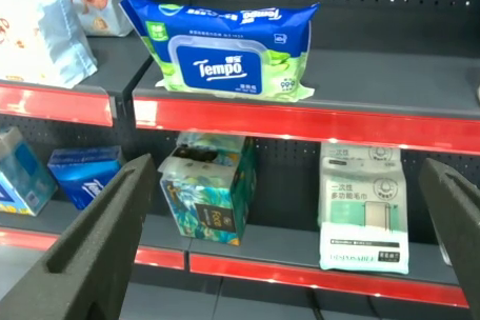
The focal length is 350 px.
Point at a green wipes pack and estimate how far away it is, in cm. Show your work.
Location: (230, 54)
Edge pixels: (148, 47), (308, 53)
Span in pixels = sqrt((308 - 148)^2 + (53 - 47)^2) = 160 px
Physical span ≈ 17.4 cm
Distance = focal length * physical span / span in pixels = 350 * 17.4 / 160 = 38.1 cm
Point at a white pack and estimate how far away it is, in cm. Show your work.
Location: (363, 184)
Edge pixels: (363, 270), (365, 160)
Span in pixels = sqrt((365 - 363)^2 + (270 - 160)^2) = 110 px
Physical span ≈ 22.0 cm
Distance = focal length * physical span / span in pixels = 350 * 22.0 / 110 = 70.0 cm
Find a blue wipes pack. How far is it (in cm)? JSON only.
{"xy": [85, 167], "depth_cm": 68.0}
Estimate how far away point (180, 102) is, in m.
0.41
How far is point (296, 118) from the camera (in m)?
0.41
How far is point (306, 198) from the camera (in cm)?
78.0
